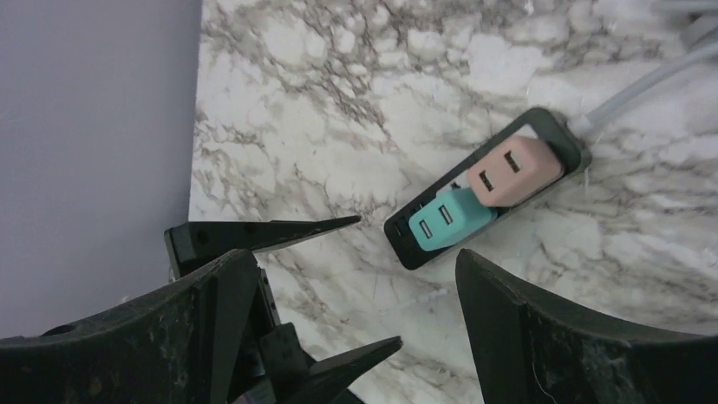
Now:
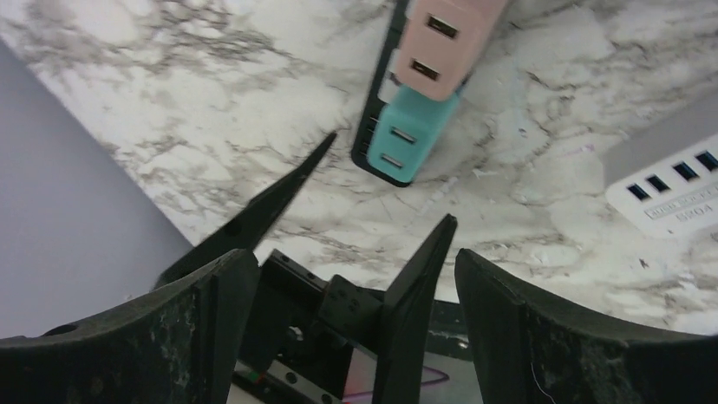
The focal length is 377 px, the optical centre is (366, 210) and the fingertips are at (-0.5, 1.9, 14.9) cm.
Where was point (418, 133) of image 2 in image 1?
[456, 219]
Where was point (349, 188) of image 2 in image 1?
[359, 253]
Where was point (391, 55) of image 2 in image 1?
[461, 172]
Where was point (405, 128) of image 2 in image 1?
[450, 211]
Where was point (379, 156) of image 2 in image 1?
[419, 221]
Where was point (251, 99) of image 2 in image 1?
[339, 147]
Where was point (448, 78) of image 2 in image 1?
[499, 193]
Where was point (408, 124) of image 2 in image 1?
[454, 209]
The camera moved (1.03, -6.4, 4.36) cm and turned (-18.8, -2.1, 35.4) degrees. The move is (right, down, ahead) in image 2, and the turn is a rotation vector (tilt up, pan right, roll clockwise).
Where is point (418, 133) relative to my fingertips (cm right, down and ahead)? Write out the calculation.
In image 1: (456, 219)
Lens distortion: small
Without the rotation = (456, 219) rotated by (18.8, 2.1, -35.4) degrees = (425, 35)
Shift in y = 35 - 133 = -98 px
Pixels from centre = 35 - 210 = -175 px
Depth = (focal length × move down - pixels from centre × move ahead) / shift = (377 × (-6.4) - (-175) × 4.36) / (-98) = (-2412.8 - (-763)) / (-98) = -1649.8 / (-98) = 16.8 cm
Right of the camera = (x - centre x) × depth / focal length = (418 - 366) × 16.8 / 377 = 2.3 cm
Down from the camera = (y - centre y) × depth / focal length = (133 - 210) × 16.8 / 377 = -3.4 cm
Offset = (right, down, depth) - fingertips = (2.3, -3.4, 16.8) - (-0.5, 1.9, 14.9) = (2.8, -5.3, 1.9) cm
If I closed now, would that point be between the fingertips? no
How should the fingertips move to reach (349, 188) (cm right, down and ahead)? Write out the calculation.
In image 1: (359, 253)
Lens distortion: small
Without the rotation = (359, 253) rotated by (18.8, 2.1, -35.4) degrees = (361, 128)
Shift in y = 128 - 188 = -60 px
Pixels from centre = 128 - 210 = -82 px
Depth = (focal length × move down - pixels from centre × move ahead) / shift = (377 × (-6.4) - (-82) × 4.36) / (-60) = (-2412.8 - (-357.52)) / (-60) = -2055.28 / (-60) = 34.3 cm
Right of the camera = (x - centre x) × depth / focal length = (349 - 366) × 34.3 / 377 = -1.5 cm
Down from the camera = (y - centre y) × depth / focal length = (188 - 210) × 34.3 / 377 = -2.0 cm
Offset = (right, down, depth) - fingertips = (-1.5, -2.0, 34.3) - (-0.5, 1.9, 14.9) = (-1.0, -3.9, 19.4) cm
If I closed now, would that point be between the fingertips? no
